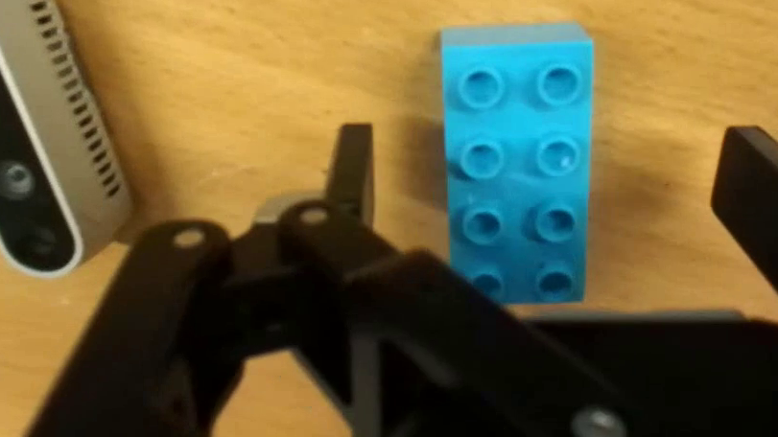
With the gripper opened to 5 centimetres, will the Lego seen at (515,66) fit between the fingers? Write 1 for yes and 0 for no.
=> 1
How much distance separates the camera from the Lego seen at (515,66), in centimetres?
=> 15.8 centimetres.
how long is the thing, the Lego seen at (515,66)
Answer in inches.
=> 2.7 inches.
